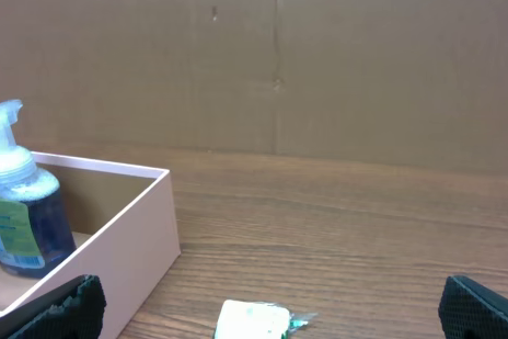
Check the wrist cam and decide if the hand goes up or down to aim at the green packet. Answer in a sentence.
To aim directly at the green packet, the end effector must shift, in its own camera frame, down.

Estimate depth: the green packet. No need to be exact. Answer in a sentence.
The depth of the green packet is 28 cm.

